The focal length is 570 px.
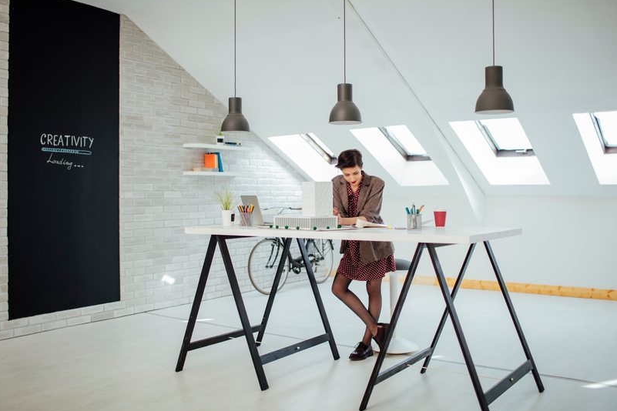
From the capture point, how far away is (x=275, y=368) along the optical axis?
3760 millimetres

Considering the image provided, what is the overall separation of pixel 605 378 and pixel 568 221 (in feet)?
9.66

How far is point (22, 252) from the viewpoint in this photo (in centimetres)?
470

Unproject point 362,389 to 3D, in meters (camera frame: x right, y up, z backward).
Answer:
(0.31, -1.06, -3.30)

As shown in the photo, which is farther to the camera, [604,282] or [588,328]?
[604,282]

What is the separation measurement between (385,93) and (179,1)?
2.07 meters

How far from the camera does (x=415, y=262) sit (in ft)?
9.69

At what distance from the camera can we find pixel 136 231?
554cm

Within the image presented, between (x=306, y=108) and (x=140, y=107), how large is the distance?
171cm

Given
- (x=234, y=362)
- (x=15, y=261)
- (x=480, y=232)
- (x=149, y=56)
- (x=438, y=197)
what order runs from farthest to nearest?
1. (x=438, y=197)
2. (x=149, y=56)
3. (x=15, y=261)
4. (x=234, y=362)
5. (x=480, y=232)

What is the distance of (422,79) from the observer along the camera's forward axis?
5111 millimetres

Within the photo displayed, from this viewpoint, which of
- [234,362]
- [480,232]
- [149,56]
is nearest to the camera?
[480,232]

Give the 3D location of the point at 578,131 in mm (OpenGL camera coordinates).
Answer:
(2414, 666, -5123)

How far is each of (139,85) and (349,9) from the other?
2280 millimetres

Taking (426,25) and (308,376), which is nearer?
(308,376)

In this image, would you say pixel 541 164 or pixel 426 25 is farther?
pixel 541 164

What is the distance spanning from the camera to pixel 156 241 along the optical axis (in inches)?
225

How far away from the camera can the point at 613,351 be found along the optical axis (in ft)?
13.2

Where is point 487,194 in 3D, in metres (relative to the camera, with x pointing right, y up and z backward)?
(2.07, 0.13, -6.62)

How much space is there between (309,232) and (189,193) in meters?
3.10

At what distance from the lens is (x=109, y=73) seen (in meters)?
5.37

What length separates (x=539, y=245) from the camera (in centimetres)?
624

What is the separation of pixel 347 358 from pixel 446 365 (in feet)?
2.17
